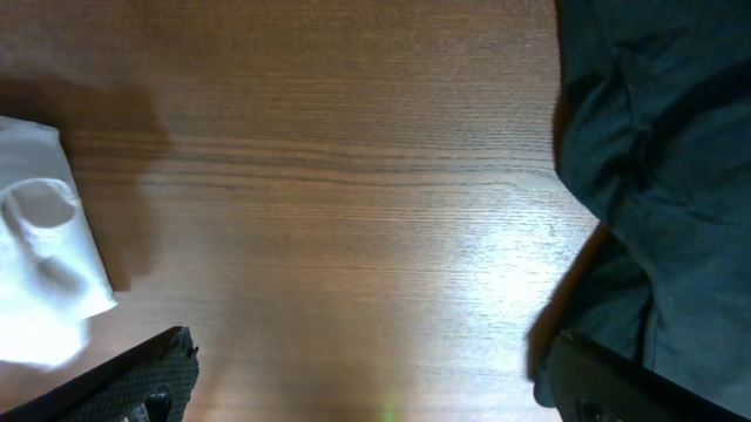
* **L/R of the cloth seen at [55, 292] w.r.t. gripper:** left
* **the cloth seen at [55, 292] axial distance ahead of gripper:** 0.16 m
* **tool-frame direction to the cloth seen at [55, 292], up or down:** down
